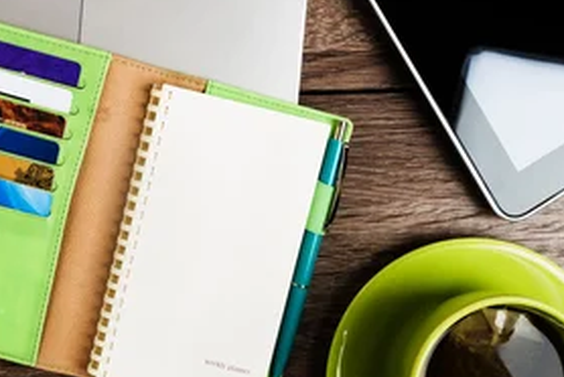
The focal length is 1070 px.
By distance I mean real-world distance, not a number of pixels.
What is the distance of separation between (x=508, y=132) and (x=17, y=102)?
276mm

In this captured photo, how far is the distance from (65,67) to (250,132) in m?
0.11

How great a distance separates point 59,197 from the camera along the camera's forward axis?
612 millimetres

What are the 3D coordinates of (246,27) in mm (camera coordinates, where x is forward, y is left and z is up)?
(595, 20, 89)

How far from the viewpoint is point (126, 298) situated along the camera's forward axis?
0.61 meters

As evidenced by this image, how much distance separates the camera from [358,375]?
0.61m

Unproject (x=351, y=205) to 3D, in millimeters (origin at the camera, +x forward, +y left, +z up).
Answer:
(625, -41, -10)

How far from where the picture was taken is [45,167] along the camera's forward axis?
0.61 meters

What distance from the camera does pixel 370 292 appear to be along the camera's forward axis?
606mm

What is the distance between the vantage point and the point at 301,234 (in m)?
0.60

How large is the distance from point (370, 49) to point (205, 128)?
0.11 meters

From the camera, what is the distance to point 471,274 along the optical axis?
604 mm

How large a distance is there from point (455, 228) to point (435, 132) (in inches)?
2.2

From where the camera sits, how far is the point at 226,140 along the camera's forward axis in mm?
603

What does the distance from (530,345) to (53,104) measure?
29cm

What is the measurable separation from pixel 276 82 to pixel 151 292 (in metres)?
0.14

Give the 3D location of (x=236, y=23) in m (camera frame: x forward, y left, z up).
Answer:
(0.59, 0.03, 0.09)

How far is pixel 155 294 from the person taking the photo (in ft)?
2.01
